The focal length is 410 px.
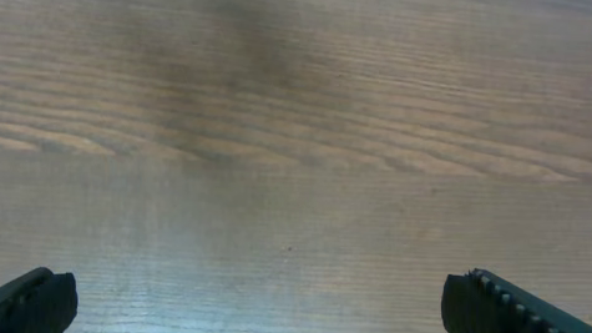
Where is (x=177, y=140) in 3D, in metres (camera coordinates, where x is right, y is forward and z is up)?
(-0.102, 0.342, 0.023)

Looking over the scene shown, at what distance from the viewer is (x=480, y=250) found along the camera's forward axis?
391 mm

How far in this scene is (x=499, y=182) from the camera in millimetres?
408

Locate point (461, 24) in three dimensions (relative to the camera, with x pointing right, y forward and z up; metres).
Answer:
(0.173, 0.432, 0.149)

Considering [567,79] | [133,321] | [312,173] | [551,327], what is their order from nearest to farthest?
[551,327], [133,321], [312,173], [567,79]

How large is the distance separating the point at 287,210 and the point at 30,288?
0.281 meters

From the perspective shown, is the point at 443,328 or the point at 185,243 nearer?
the point at 185,243

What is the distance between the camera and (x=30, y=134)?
31.4 cm

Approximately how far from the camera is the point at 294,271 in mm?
347

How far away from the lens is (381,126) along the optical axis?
15.33 inches

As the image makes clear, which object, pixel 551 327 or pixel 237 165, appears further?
pixel 237 165

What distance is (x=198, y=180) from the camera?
0.340 meters

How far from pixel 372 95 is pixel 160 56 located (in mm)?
201

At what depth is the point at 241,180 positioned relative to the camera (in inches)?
13.75

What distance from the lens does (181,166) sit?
0.339 meters

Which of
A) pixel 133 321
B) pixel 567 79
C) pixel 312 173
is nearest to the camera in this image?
pixel 133 321

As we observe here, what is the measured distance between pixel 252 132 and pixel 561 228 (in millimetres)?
314

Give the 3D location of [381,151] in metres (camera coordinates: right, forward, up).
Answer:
(0.079, 0.385, 0.014)

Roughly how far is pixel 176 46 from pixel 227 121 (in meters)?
0.084

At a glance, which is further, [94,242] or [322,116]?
[322,116]

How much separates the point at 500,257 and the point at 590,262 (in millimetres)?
96

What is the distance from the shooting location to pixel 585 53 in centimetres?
46.3

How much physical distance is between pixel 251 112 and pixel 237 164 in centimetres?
4.8
